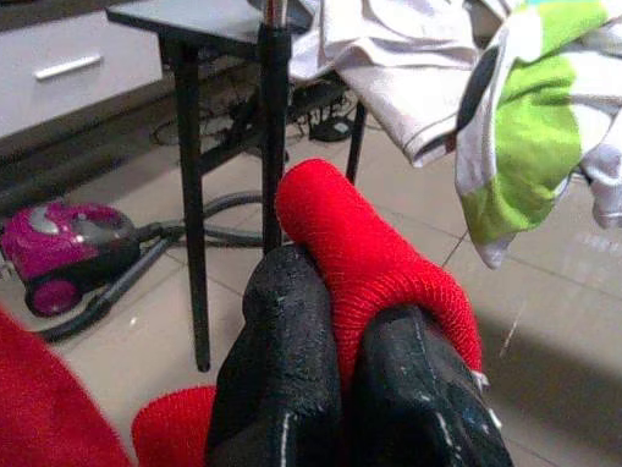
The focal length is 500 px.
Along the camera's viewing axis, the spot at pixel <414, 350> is 6 cm out.
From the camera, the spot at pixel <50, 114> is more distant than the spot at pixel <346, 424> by 98 cm.
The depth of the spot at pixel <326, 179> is 9 cm.
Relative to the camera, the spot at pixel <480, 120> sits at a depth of 36 cm.
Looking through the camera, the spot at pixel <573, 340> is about 107 cm away.
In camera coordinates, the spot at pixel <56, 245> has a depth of 98 cm.
